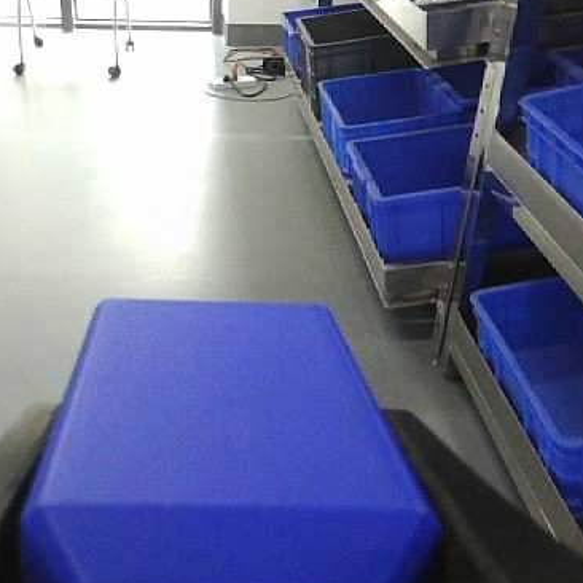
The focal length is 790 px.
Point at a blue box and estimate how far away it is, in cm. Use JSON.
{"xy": [230, 518], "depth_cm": 8.6}
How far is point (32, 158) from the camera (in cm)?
276.4
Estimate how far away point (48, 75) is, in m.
3.598
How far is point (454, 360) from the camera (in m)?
1.622
